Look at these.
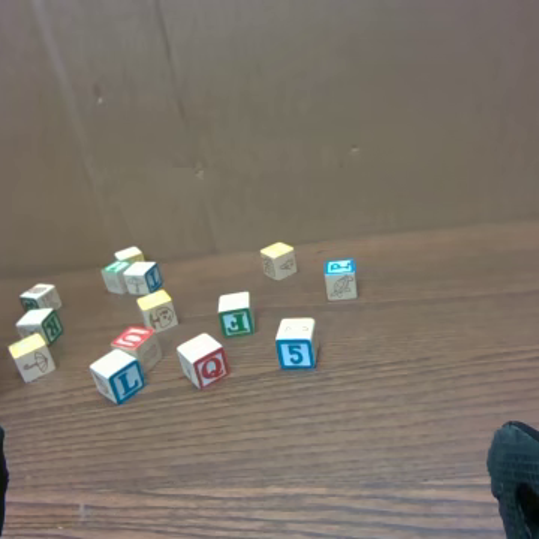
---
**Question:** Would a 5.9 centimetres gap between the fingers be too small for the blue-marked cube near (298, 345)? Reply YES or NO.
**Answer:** NO

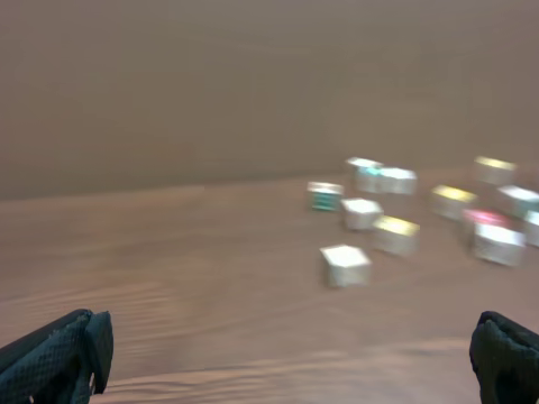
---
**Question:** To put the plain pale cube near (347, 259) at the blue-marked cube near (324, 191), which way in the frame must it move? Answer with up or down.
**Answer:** Up

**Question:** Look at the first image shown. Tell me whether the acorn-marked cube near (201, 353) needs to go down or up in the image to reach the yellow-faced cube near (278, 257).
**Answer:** Up

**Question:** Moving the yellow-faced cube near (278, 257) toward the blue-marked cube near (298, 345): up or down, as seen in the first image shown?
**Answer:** Down

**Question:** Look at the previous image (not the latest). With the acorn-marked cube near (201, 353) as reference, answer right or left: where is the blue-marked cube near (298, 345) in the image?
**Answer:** Right

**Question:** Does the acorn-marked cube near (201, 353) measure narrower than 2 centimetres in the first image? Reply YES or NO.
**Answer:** NO

